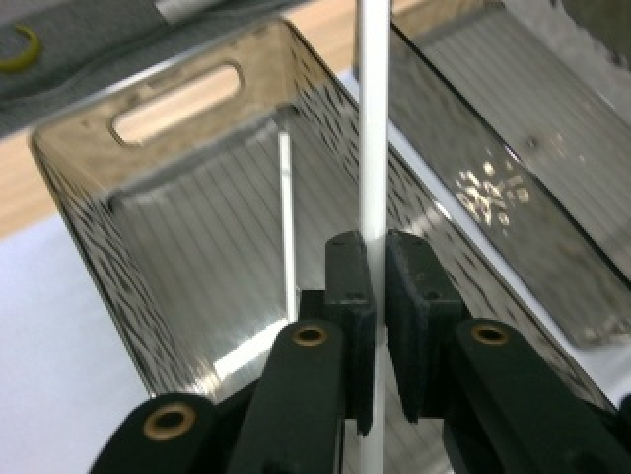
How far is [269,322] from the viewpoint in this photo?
0.260 metres

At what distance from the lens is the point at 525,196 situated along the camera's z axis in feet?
0.717

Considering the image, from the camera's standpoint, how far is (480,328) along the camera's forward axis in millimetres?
68

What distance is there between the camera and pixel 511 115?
1.022 feet

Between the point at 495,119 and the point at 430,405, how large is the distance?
0.288 metres

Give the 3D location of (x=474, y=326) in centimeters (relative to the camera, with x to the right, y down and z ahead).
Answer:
(2.6, 1.5, 6.8)

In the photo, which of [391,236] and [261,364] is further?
[261,364]

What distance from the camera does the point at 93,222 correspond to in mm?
242

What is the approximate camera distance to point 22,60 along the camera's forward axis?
121.6 centimetres

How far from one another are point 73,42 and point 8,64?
0.175 meters

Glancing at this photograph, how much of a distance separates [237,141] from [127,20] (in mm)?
1225

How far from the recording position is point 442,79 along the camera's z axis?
0.232m

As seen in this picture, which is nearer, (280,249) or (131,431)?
(131,431)

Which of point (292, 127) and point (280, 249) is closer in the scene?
point (280, 249)

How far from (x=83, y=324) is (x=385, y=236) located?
0.779 feet

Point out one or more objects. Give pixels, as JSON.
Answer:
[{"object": "bin", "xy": [77, 186]}]

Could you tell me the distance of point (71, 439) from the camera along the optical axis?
0.241 m

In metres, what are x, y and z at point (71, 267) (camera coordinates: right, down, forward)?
(-0.154, 0.019, 0.279)
